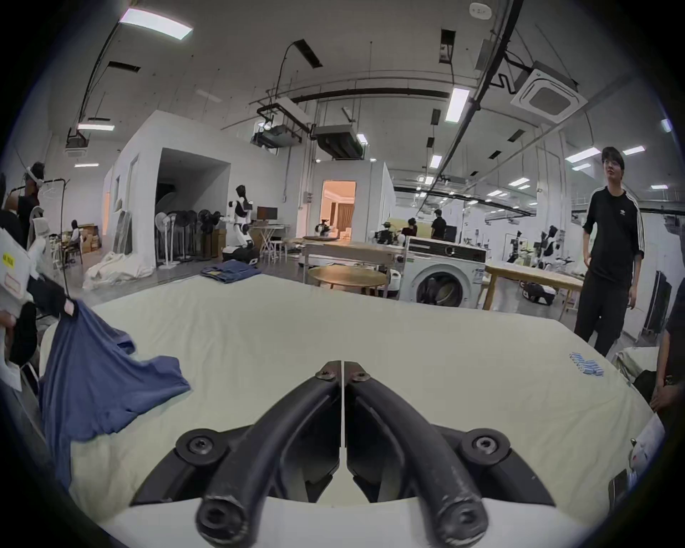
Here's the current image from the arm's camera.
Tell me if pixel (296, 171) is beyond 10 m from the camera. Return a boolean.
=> false
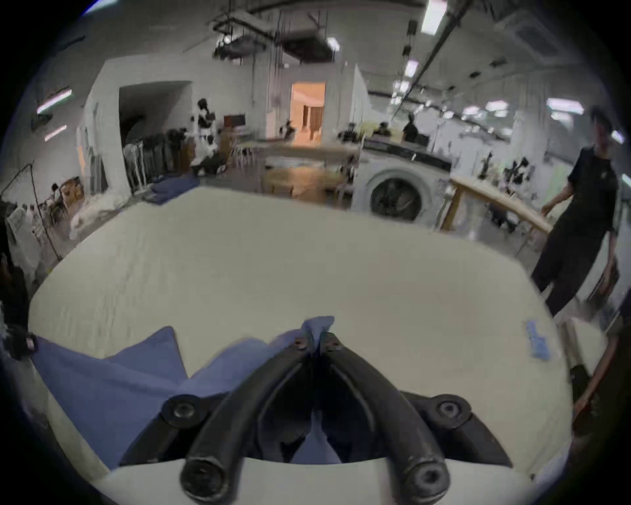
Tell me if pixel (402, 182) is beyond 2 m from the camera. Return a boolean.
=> false
